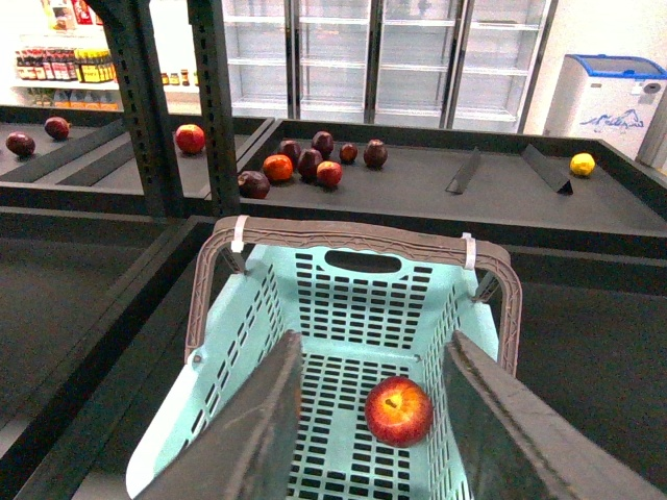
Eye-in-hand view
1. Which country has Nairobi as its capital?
Kenya
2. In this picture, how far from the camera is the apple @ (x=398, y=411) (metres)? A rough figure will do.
0.49 m
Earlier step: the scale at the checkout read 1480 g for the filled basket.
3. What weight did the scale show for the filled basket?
1480 g
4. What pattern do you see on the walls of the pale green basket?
Rows of small slots
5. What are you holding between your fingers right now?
Nothing
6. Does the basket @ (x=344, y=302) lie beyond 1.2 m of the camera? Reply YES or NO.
NO
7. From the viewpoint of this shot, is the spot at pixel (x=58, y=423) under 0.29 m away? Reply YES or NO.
NO
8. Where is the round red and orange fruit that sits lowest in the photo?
It is inside the pale green basket.
